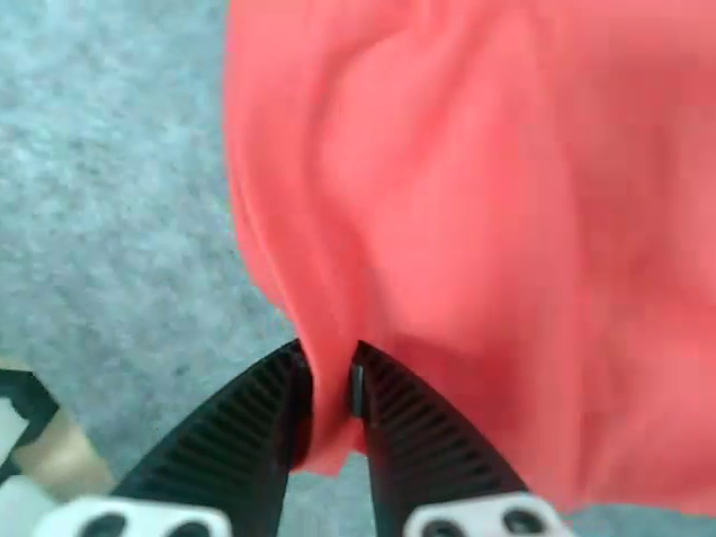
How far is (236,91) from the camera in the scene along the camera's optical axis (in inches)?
4.19

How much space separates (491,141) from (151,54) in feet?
0.242

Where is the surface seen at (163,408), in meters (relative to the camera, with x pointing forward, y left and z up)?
(0.142, 0.054, -0.039)

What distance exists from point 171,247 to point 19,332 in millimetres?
47

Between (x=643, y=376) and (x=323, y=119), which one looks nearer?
(x=323, y=119)

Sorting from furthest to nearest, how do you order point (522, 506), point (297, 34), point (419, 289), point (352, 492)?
point (352, 492), point (419, 289), point (297, 34), point (522, 506)

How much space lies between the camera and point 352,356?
0.406 feet

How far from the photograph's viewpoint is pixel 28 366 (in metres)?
0.134

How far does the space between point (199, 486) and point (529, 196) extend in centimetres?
9.0

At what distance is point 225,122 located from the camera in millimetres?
109

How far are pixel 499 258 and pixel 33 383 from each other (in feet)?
0.411

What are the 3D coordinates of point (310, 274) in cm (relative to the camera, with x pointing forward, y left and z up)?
(11.9, 1.1, -0.1)

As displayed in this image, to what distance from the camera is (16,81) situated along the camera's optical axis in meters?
0.107

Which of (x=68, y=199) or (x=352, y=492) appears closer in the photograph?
(x=68, y=199)

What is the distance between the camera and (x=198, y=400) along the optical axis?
14.1 centimetres

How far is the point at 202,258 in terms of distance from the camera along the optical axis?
12.5cm

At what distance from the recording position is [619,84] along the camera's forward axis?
109 mm

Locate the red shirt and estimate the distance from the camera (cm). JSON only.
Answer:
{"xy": [470, 223], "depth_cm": 11.9}
